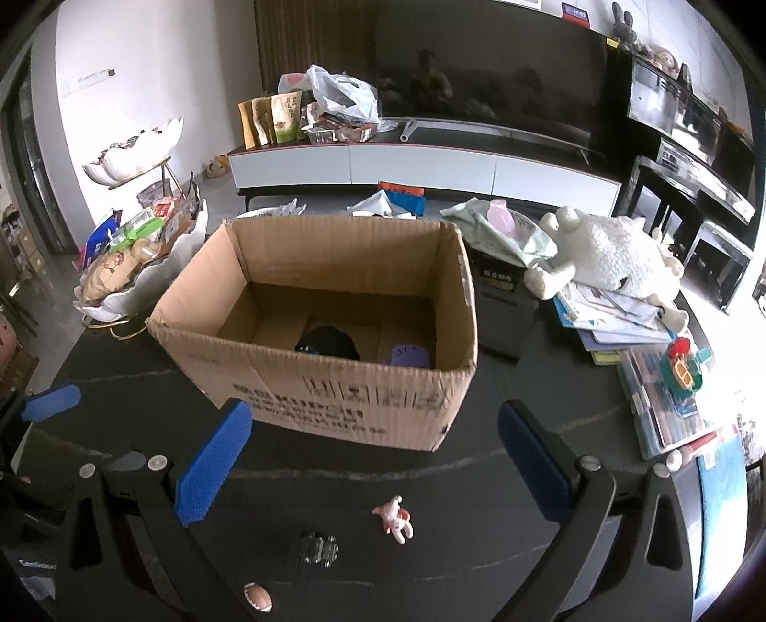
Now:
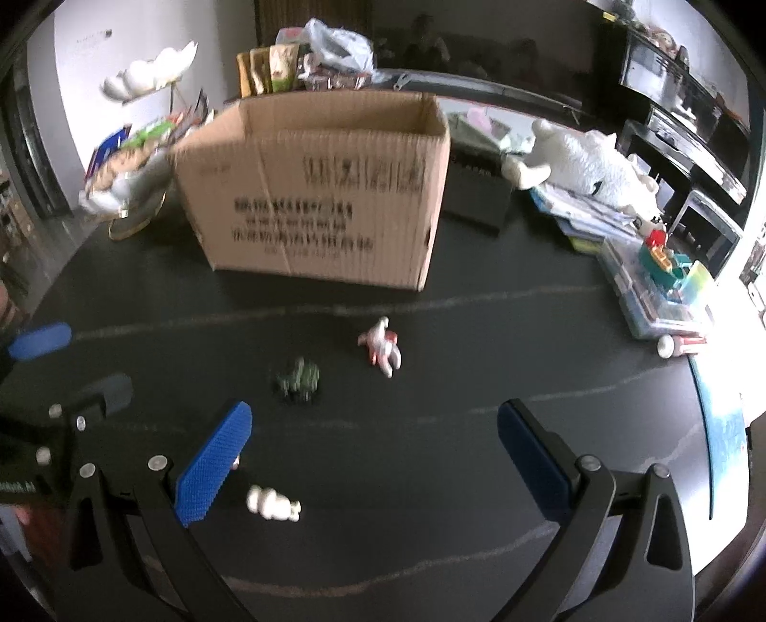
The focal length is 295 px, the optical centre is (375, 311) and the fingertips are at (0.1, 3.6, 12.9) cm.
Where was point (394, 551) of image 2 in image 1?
out of view
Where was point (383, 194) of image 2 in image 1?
[396, 409]
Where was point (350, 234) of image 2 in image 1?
[361, 425]
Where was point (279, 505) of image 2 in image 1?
out of view
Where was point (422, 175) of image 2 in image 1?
[441, 400]
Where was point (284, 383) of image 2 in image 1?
[306, 559]
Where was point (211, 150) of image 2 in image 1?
[196, 344]
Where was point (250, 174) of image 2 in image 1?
[245, 374]
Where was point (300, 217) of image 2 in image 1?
[307, 409]
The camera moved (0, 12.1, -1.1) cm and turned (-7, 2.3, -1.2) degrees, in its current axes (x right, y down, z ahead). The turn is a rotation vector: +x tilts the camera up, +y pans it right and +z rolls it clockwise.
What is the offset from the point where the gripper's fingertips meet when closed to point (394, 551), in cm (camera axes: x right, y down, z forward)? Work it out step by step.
Match in image 1: out of view, so can't triangulate
Depth by eye: about 14.7 cm
Right of the camera: about 1.3 cm
Down from the camera: about 15.9 cm
Offset = (right, down, depth) - fingertips = (1.3, 15.9, 14.7) - (0.1, 3.6, 12.9) = (1.2, 12.3, 1.8) cm
Is that point where the fingertips would close? no
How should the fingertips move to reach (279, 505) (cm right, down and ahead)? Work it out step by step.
Match in image 1: out of view, so can't triangulate
Depth by eye: about 15.3 cm
Right of the camera: about -6.2 cm
Down from the camera: about 12.5 cm
Offset = (right, down, depth) - fingertips = (-6.2, 12.5, 15.3) - (0.1, 3.6, 12.9) = (-6.3, 8.9, 2.4) cm
Is that point where the fingertips would close? no
